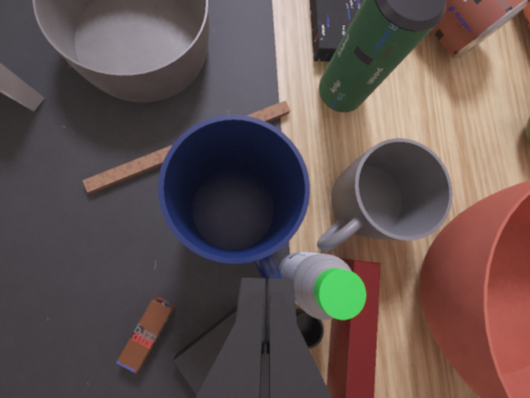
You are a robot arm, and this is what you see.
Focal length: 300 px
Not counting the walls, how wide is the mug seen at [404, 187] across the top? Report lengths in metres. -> 0.080
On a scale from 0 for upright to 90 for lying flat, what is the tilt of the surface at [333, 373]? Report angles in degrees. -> 0
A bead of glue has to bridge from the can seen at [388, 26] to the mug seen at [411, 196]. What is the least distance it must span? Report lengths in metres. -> 0.054
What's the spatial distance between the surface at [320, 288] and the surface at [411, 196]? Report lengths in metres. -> 0.172
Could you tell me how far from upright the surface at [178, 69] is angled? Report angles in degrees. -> 1
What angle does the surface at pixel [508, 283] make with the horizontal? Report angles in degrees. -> 0
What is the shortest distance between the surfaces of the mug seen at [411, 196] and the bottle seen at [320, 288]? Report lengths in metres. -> 0.004
